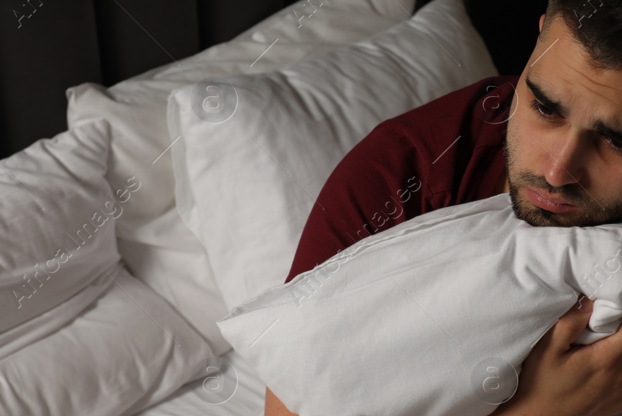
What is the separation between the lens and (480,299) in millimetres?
827

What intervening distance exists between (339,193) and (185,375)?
45cm

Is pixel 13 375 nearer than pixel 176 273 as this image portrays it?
Yes

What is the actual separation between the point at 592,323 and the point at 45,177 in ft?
2.69

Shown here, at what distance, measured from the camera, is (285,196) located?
4.33ft

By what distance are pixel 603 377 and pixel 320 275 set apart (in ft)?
0.97

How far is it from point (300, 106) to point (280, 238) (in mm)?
209

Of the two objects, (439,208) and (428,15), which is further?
(428,15)

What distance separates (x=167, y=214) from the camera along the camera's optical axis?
147 centimetres

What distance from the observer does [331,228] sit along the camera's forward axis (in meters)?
1.05

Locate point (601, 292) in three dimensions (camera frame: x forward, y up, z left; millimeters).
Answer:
(821, -79, -272)

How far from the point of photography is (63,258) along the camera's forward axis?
1292 mm

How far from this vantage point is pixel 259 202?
1.33 m

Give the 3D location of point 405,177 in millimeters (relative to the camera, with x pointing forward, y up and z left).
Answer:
(1072, 37, -114)

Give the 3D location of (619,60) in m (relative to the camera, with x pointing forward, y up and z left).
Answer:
(0.87, 0.15, -0.31)

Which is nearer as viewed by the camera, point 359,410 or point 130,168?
point 359,410

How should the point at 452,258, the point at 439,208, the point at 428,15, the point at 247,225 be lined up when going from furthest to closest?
the point at 428,15, the point at 247,225, the point at 439,208, the point at 452,258

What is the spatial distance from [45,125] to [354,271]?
75cm

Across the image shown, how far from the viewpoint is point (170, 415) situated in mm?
1307

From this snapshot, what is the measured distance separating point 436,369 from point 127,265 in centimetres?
77

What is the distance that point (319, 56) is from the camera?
1492mm

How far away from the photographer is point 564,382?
2.79 ft

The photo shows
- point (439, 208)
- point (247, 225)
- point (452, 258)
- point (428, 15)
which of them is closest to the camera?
point (452, 258)
